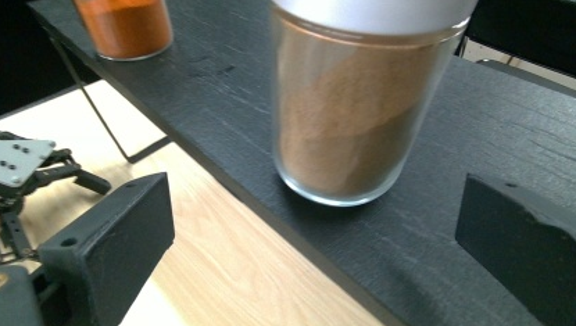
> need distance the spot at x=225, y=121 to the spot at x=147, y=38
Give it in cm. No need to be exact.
about 10 centimeters
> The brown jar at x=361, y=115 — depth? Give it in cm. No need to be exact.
about 10 centimeters
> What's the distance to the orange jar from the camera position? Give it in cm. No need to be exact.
about 20 centimeters
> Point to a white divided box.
no white divided box in this image
